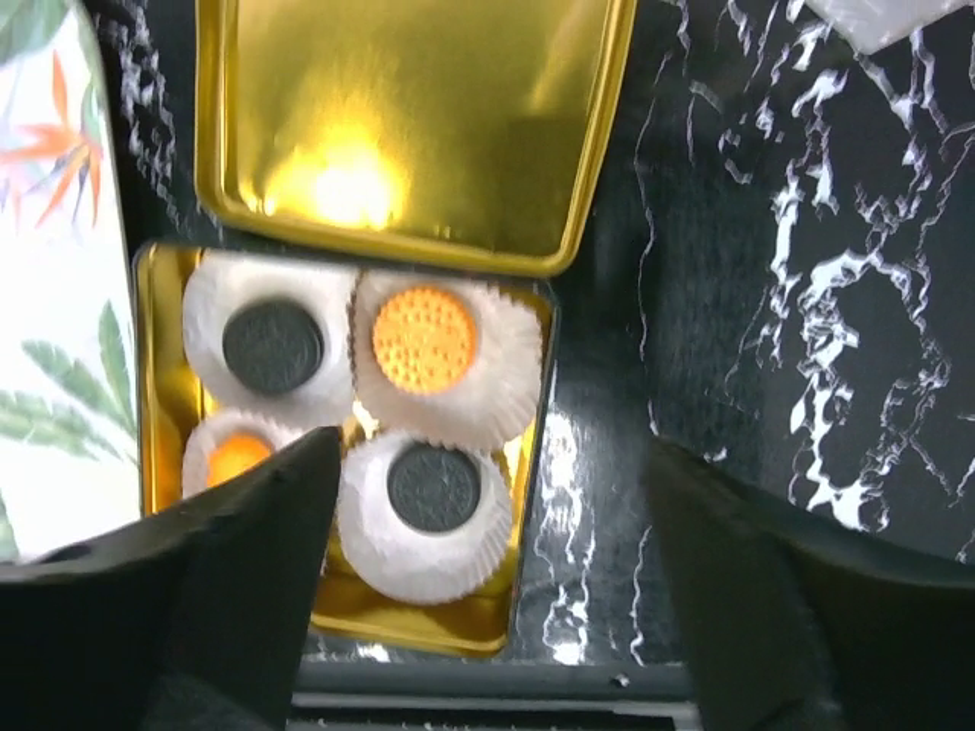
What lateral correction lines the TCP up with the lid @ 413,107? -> Left: 0.033 meters
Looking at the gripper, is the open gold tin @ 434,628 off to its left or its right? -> Left
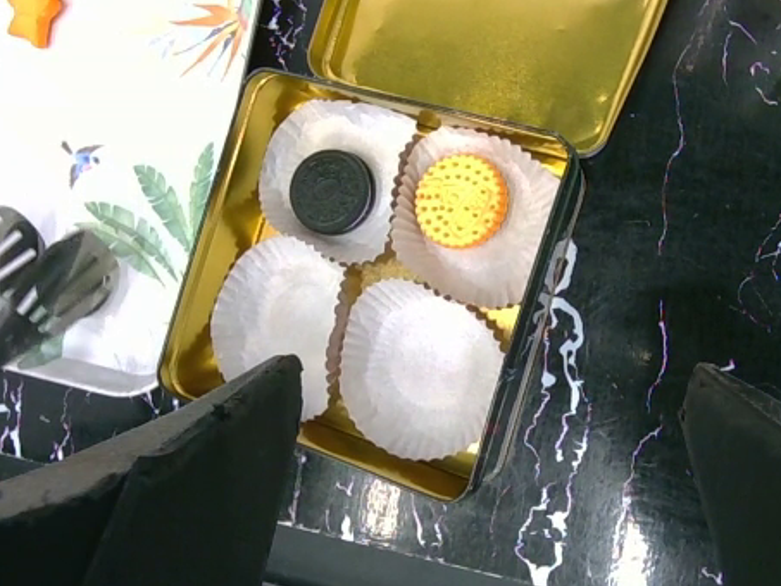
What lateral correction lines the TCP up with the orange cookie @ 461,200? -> Left: 0.013 meters
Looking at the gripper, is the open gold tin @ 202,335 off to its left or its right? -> Left
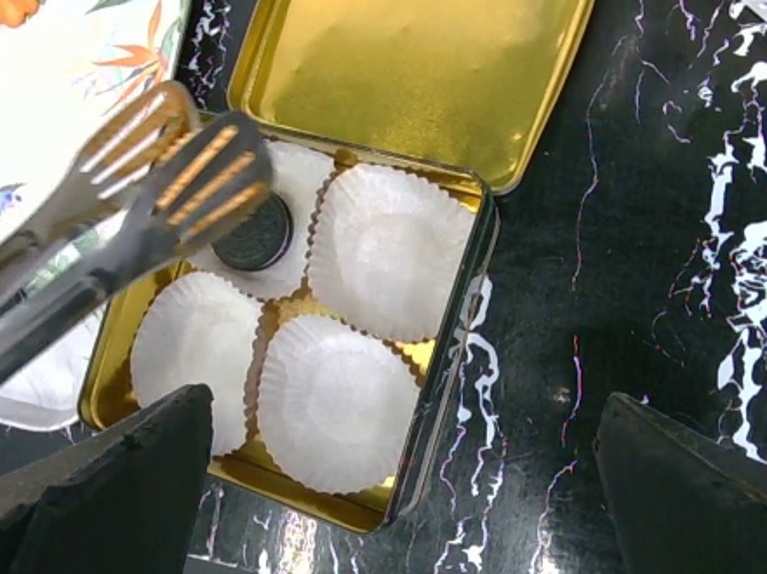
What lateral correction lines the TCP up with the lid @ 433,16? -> Right: 0.018 meters
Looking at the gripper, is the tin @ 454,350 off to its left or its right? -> Right
